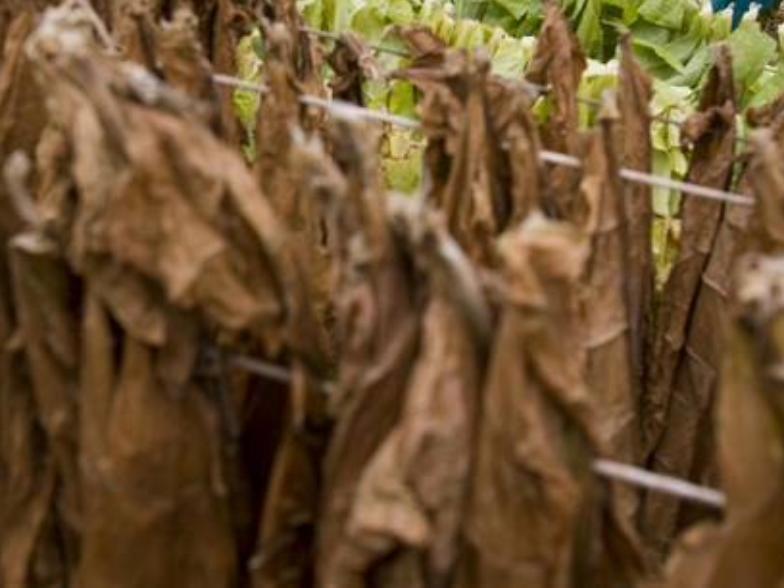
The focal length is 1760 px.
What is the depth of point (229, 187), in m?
1.48
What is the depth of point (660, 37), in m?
3.21
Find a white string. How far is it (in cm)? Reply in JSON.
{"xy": [598, 465], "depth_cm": 146.6}
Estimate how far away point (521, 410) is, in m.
1.42
